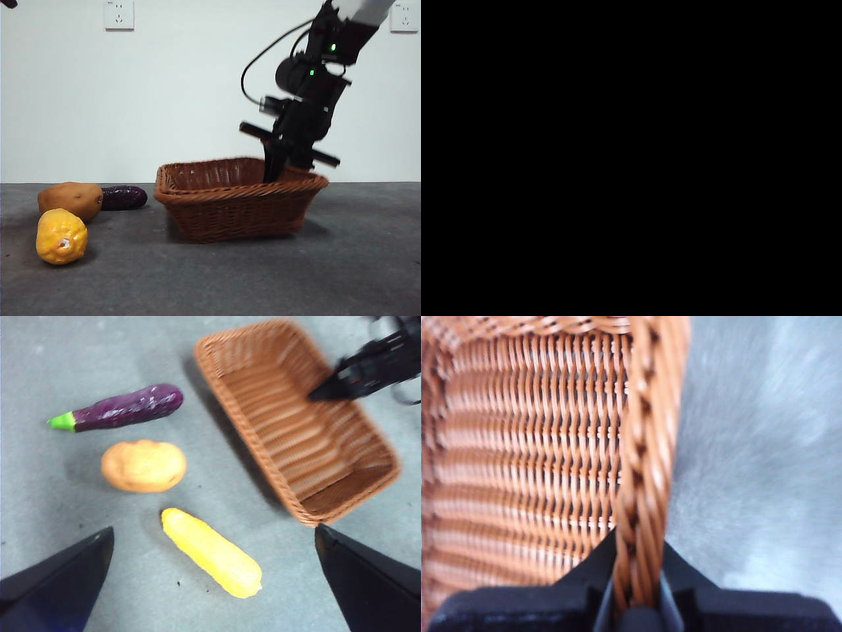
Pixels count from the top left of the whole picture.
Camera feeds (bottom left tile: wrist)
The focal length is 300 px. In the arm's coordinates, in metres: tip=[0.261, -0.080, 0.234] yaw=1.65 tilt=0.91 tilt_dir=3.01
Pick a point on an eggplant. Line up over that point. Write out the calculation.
Eggplant: pixel (128, 406)
Spot straight below the gripper: (162, 602)
Error right in the image ≈ -0.066 m
Error up in the image ≈ 0.222 m
Image right, in the arm's axes = (cos(yaw), sin(yaw)) = (cos(1.65), sin(1.65)) = (-0.079, 0.997)
Image up, in the arm's axes = (-sin(yaw), cos(yaw)) = (-0.997, -0.079)
Move = error right × image right + error up × image up = -0.066 × (-0.079, 0.997) + 0.222 × (-0.997, -0.079) = (-0.216, -0.083) m
Goal = tip + move = (0.261, -0.080) + (-0.216, -0.083) = (0.045, -0.163) m
Distance to move = √((-0.216)² + (-0.083)²) = 0.231 m
Already lined up (within 0.02 m)? 0.231 ≥ 0.02, so no
